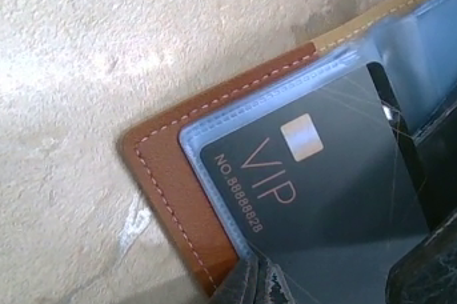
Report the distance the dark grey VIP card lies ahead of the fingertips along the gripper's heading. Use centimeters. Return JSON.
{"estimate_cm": 2}
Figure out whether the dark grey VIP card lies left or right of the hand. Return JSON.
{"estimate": "right"}
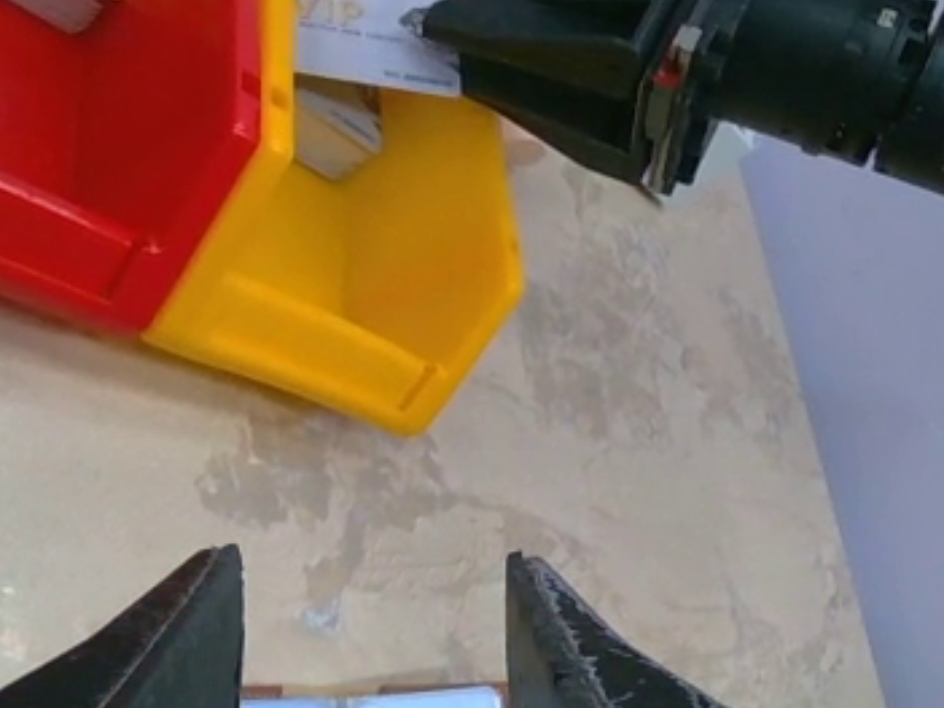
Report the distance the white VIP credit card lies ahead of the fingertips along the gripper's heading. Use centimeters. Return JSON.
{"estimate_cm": 26}
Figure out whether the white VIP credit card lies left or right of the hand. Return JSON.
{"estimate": "left"}
